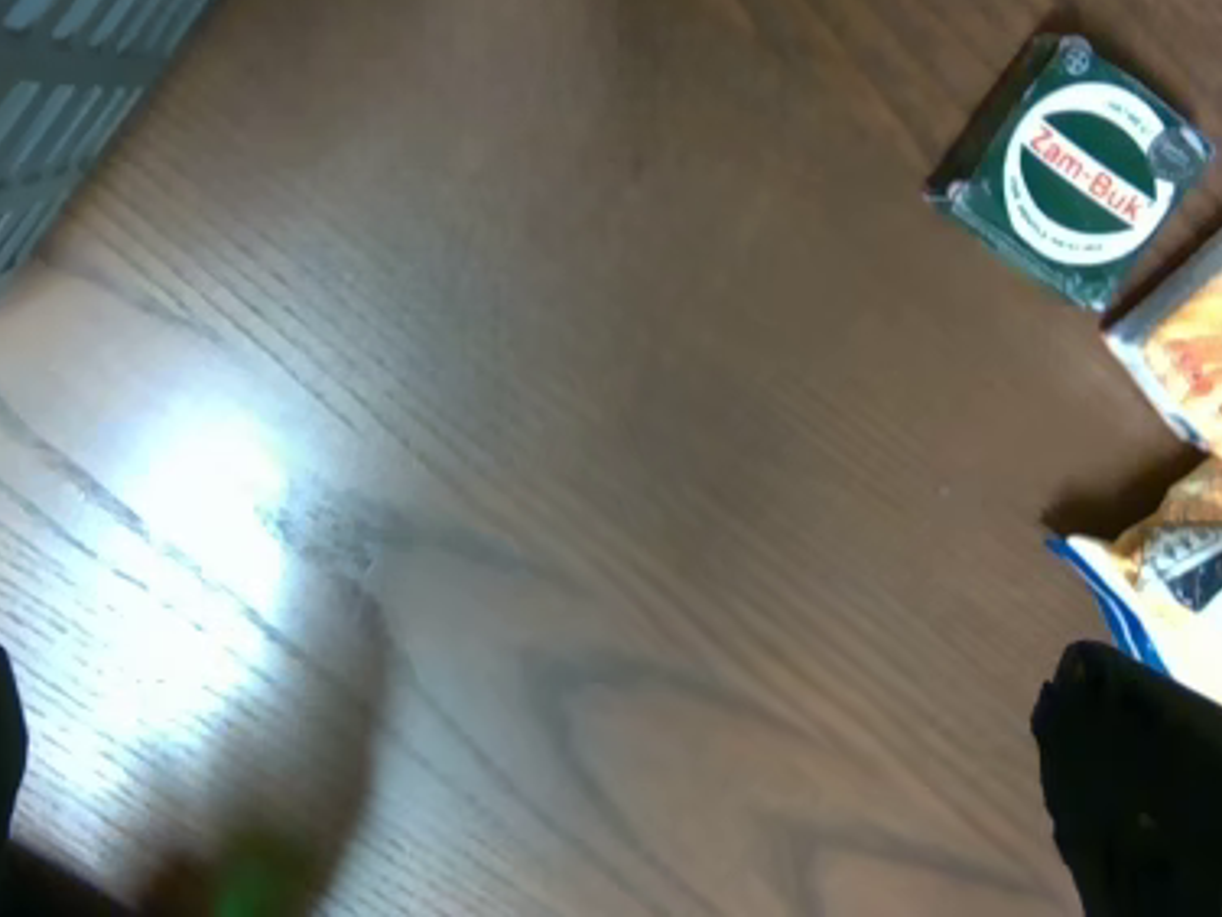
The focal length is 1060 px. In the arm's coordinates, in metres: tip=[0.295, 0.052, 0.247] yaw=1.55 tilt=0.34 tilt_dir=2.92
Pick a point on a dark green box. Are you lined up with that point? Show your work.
Dark green box: at (1074, 167)
Going straight down, the gripper lands at: (465, 341)
Error right in the image ≈ 0.189 m
Error up in the image ≈ 0.058 m
Image right, in the arm's axes = (cos(yaw), sin(yaw)) = (cos(1.55), sin(1.55)) = (0.021, 1.000)
Image up, in the arm's axes = (-sin(yaw), cos(yaw)) = (-1.000, 0.021)
Move = error right × image right + error up × image up = 0.189 × (0.021, 1.000) + 0.058 × (-1.000, 0.021) = (-0.054, 0.190) m
Goal = tip + move = (0.295, 0.052) + (-0.054, 0.190) = (0.241, 0.242) m
Distance to move = √((-0.054)² + 0.190²) = 0.198 m
Lined up (within 0.02 m)? 0.198 ≥ 0.02, so no
